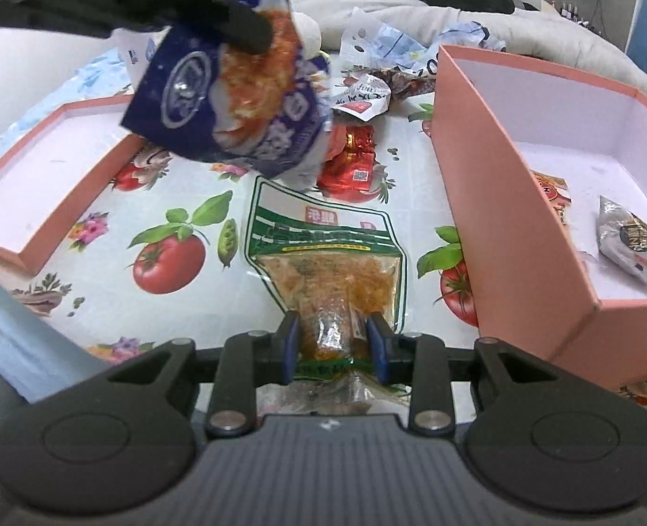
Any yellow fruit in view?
No.
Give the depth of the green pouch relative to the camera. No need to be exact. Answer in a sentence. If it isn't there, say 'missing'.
It's roughly 162 mm from the lens.
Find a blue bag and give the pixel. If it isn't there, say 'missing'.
[227, 100]
